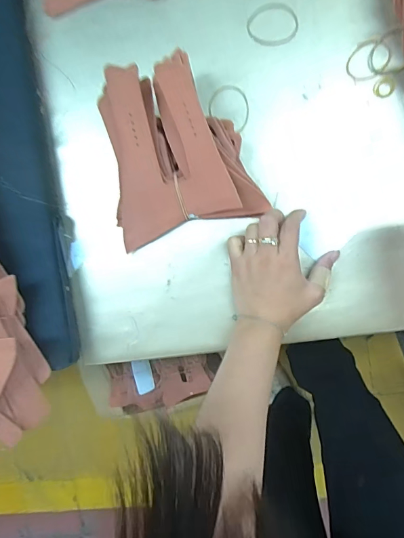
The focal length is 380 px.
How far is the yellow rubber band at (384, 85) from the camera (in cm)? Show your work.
Edge pixels: (383, 75), (383, 98)
True size: about 2.5 cm
Size in the image = 98 - 75 = 23 px
Depth = focal length * true size / size in the image = 380 * 2.5 / 23 = 41.3 cm
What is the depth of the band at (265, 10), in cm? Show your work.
Edge pixels: (246, 24), (298, 24)
True size: about 5.8 cm
Size in the image = 298 - 246 = 52 px
Depth = focal length * true size / size in the image = 380 * 5.8 / 52 = 42.4 cm
